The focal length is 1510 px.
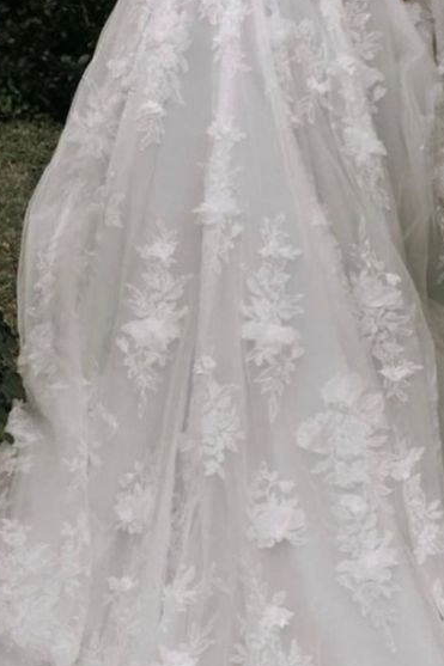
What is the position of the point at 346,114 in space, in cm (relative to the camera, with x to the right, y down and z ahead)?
(30, -52, 358)

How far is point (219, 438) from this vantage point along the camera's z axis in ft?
11.0

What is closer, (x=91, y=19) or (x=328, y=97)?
(x=328, y=97)

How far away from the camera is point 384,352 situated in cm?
349

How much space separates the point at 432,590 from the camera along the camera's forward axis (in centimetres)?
327

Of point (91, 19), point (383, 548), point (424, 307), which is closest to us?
point (383, 548)

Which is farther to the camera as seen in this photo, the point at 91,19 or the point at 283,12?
the point at 91,19

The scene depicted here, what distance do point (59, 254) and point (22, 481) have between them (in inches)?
22.2

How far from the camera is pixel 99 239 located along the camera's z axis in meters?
3.61

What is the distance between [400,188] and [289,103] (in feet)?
1.30

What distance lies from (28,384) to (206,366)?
478mm

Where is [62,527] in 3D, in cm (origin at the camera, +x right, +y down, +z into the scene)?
(-36, 44, 340)

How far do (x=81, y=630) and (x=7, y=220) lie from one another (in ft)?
10.1

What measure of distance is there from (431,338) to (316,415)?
16.2 inches

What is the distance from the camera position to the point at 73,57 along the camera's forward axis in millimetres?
7625

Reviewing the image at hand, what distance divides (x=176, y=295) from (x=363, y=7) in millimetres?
872

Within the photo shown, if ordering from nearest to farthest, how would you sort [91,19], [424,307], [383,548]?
[383,548] → [424,307] → [91,19]

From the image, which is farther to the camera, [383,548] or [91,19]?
[91,19]

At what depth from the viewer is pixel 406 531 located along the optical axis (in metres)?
3.34

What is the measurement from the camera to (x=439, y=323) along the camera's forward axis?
3.89m

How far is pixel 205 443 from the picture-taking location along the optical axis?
3355 mm

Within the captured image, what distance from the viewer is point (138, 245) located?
3.54 metres

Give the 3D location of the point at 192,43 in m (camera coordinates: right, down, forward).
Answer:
(-0.07, -0.70, 3.63)
